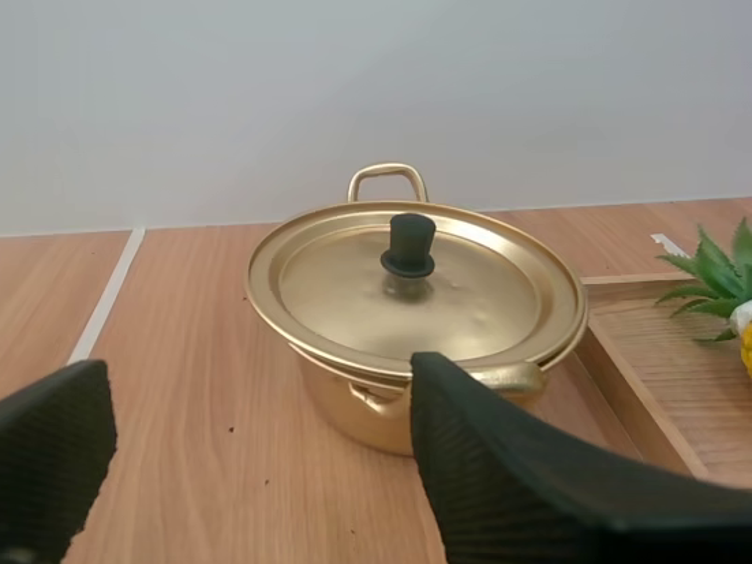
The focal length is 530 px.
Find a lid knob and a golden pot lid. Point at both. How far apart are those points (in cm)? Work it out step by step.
Lid knob: at (407, 258), depth ~ 27.1 cm
Golden pot lid: at (350, 279), depth ~ 27.6 cm
Offset in the image plane ~ 3.1 cm
Depth offset = 27.6 - 27.1 = 0.5 cm
Total distance = sqrt(offset in the image plane**2 + depth offset**2) = sqrt(3.1**2 + 0.5**2) = 3.1 cm
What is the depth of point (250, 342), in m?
0.350
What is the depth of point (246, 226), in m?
0.485
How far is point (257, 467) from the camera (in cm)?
26.8
